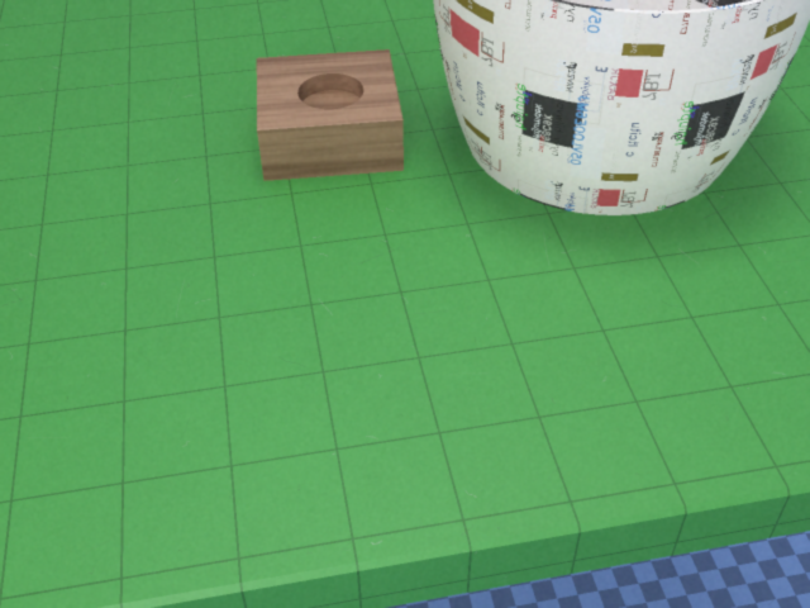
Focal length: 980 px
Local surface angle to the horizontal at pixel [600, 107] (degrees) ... 84
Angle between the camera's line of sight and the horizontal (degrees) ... 44
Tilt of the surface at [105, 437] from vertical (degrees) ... 90
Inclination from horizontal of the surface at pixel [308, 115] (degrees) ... 0
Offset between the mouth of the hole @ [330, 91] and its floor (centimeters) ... 0.9
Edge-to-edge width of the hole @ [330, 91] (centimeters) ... 3.1
